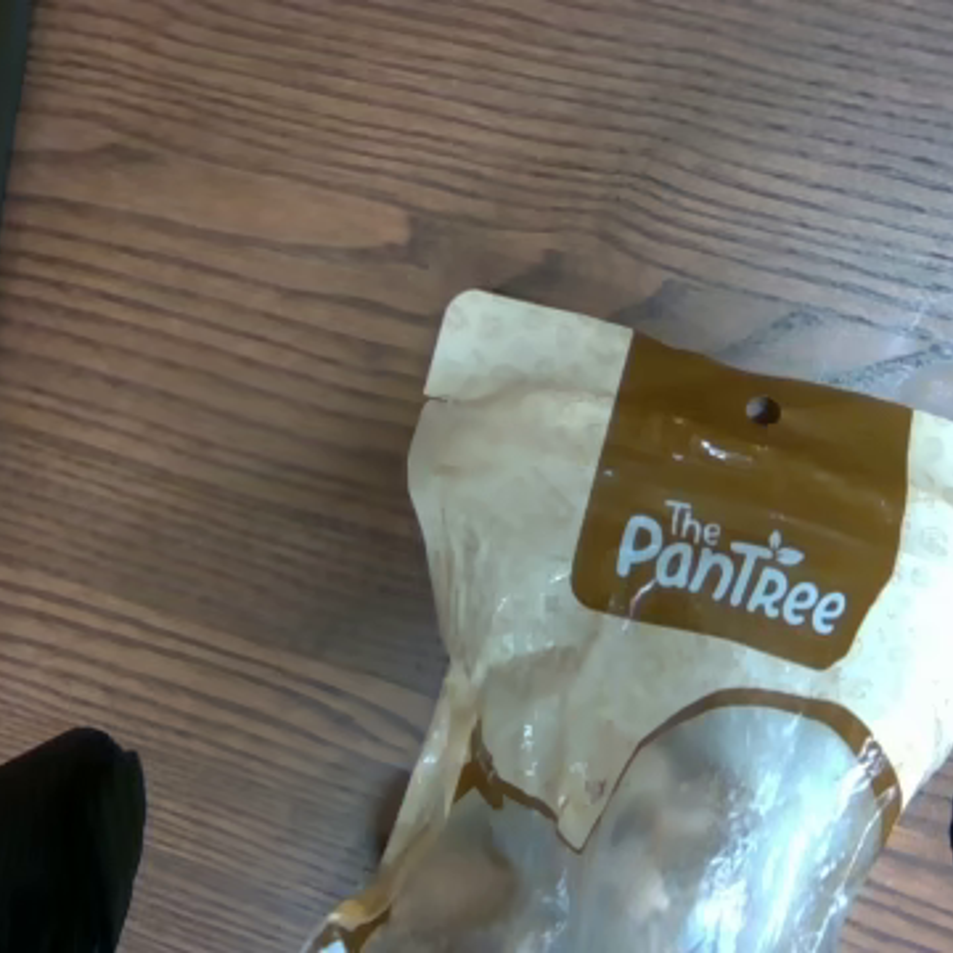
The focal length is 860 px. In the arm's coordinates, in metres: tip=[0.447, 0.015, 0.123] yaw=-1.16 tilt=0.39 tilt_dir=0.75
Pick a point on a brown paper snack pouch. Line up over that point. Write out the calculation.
Brown paper snack pouch: pixel (742, 551)
Where the gripper would land: (590, 601)
Gap right in the picture: about 0.032 m
Gap up in the picture: about 0.010 m
Picture right, in the arm's axes = (cos(yaw), sin(yaw)) = (cos(-1.16), sin(-1.16)) = (0.399, -0.917)
Picture up, in the arm's axes = (-sin(yaw), cos(yaw)) = (0.917, 0.399)
Move = gap right * picture right + gap up * picture up = 0.032 * (0.399, -0.917) + 0.010 * (0.917, 0.399) = (0.022, -0.025) m
New position = tip + move = (0.447, 0.015) + (0.022, -0.025) = (0.469, -0.010) m
Distance to move = sqrt(0.022^2 + (-0.025)^2) = 0.033 m
Lined up before the move (within 0.02 m)? 0.033 >= 0.02, so no
